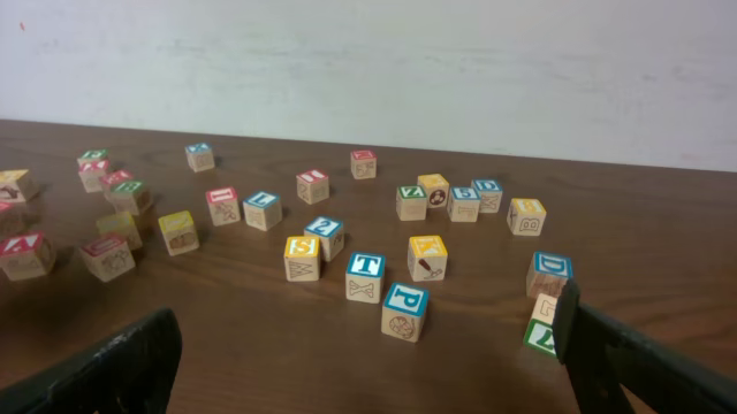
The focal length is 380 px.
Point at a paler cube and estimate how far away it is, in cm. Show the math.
Position in the image: (326, 228)
Edge pixels: (315, 218), (340, 250)
Apparent size = √((340 - 315)² + (250 - 218)²) = 41 px
Actual size ≈ 4.1 cm
Distance from the camera = focal length · actual size / apparent size = 380 · 4.1 / 41 = 38.0 cm
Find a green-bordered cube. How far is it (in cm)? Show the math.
Position in the image: (410, 193)
Edge pixels: (411, 185), (411, 220)
Apparent size = 220 - 185 = 35 px
Actual size ≈ 4.0 cm
Distance from the camera = focal length · actual size / apparent size = 380 · 4.0 / 35 = 43.4 cm
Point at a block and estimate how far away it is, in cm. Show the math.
Position in the image: (405, 303)
Edge pixels: (397, 337), (410, 286)
Apparent size = √((410 - 397)² + (337 - 286)²) = 53 px
Actual size ≈ 4.0 cm
Distance from the camera = focal length · actual size / apparent size = 380 · 4.0 / 53 = 28.7 cm
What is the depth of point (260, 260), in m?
0.369
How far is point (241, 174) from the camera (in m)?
0.526
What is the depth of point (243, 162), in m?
0.559
